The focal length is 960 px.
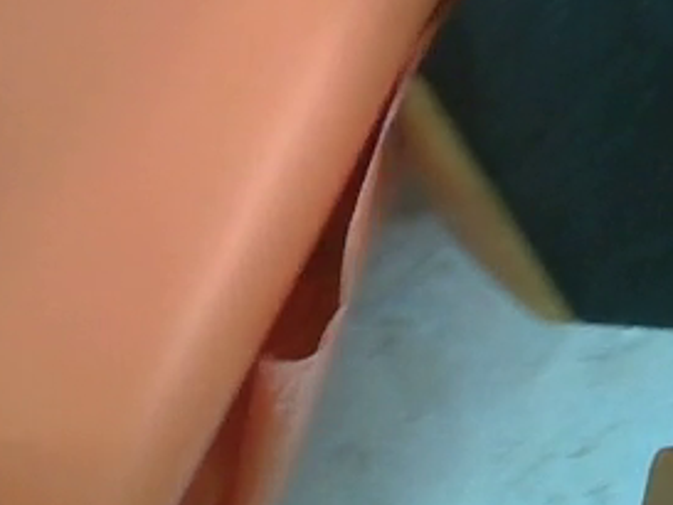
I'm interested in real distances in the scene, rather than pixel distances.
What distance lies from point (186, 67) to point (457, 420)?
93mm

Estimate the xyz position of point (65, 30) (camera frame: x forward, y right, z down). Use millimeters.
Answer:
(100, -29, -24)

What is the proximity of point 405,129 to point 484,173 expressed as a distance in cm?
1.2

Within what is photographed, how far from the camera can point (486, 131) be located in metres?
0.115

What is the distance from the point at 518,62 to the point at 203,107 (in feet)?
0.118

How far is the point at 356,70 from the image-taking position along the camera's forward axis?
101mm

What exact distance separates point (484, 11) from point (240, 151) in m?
0.033

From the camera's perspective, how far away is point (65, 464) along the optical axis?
0.320 ft

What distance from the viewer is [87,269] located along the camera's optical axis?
0.324 ft

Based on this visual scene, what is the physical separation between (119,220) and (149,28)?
0.021 m

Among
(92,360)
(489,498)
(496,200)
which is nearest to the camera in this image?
(92,360)

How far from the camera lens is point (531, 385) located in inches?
6.71

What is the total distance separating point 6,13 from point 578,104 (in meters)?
0.063

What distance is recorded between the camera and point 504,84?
11.0cm

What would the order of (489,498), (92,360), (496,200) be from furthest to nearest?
(489,498) → (496,200) → (92,360)

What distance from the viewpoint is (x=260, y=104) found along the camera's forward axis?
0.099 meters

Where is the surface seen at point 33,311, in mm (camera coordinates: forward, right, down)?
(98, -31, 6)

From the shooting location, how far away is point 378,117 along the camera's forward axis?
10.6cm

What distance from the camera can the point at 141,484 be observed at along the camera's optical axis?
0.322ft

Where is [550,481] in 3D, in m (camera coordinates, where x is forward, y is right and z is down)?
(0.170, 0.036, 0.038)

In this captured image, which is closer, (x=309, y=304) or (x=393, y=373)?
(x=309, y=304)

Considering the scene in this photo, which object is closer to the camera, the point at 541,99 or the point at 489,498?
the point at 541,99
